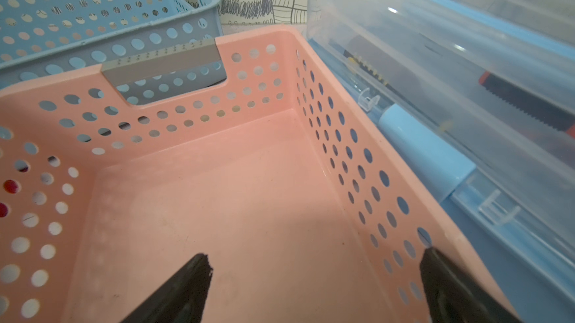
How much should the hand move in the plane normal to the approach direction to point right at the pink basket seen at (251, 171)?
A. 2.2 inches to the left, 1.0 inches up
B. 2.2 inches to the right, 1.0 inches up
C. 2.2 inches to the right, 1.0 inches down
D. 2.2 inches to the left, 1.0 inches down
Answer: D.
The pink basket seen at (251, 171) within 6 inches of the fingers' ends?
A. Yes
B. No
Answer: A.
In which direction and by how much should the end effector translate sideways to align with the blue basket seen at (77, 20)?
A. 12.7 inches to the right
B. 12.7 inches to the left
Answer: B.
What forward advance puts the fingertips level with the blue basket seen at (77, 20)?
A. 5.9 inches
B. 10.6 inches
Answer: B.
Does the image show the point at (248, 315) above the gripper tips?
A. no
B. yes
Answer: A.
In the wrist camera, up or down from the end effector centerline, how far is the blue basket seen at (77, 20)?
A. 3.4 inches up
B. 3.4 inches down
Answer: A.
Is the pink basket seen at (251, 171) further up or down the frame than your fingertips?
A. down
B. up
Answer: B.
